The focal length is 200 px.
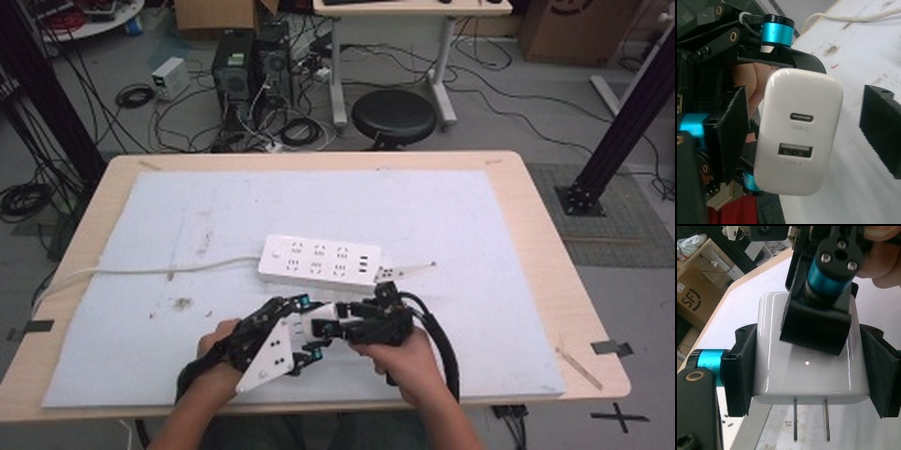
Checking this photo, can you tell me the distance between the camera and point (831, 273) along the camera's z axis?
81 mm

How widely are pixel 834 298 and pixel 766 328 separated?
0.116ft

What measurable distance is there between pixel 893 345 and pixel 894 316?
0.034m

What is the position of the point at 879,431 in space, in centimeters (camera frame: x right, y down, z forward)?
(6.7, 6.9, 14.9)

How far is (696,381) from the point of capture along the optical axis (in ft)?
0.214

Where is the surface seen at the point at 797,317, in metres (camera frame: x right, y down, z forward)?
(0.004, -0.008, 0.085)

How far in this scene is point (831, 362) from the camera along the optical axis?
0.088 metres

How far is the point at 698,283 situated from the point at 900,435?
10.825 feet

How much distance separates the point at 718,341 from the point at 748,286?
0.190 m

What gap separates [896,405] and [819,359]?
3.4cm

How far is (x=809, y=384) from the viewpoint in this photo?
84mm

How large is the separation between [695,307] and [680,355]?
115.4cm

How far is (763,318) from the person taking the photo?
10.1 cm

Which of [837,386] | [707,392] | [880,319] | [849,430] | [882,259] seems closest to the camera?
[707,392]

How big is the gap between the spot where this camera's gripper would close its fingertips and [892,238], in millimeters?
85

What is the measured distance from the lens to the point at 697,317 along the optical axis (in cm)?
287.4

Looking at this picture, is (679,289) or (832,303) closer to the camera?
(832,303)

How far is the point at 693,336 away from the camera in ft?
9.791

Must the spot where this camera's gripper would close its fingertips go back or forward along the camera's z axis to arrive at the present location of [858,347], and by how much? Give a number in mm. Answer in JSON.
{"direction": "back", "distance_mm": 19}

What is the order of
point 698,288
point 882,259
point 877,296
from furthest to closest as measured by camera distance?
point 698,288 > point 877,296 > point 882,259

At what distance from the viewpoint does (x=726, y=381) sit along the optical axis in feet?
0.240

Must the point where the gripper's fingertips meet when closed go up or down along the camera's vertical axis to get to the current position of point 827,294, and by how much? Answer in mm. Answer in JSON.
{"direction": "up", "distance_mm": 27}

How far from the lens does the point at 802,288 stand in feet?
0.292

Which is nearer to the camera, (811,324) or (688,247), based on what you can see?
(811,324)

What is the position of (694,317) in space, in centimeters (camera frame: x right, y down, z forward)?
(-135.7, -28.7, 289.5)

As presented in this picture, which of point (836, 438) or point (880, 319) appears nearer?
point (836, 438)

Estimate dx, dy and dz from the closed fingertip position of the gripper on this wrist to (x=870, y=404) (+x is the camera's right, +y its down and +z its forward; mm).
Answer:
(57, 47, 51)
